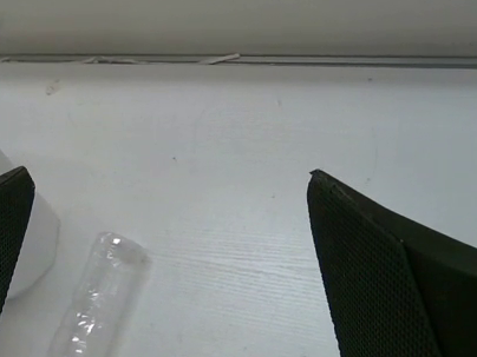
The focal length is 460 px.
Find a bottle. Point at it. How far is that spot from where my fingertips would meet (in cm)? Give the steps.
Where the fingertips would meet: at (168, 179), depth ≈ 14.9 cm
Bottle: at (112, 277), depth ≈ 60.0 cm
Forward = object depth − fingertip depth = 60.0 − 14.9 = 45.1 cm
Right of the fingertips ≈ -9.2 cm
Down from the fingertips ≈ 17.8 cm
Distance = √(forward² + right² + down²) = √(45.1² + (-9.2)² + 17.8²) = 49.4 cm
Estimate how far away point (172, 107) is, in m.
0.717
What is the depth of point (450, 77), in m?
0.640
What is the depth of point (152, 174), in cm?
66.4
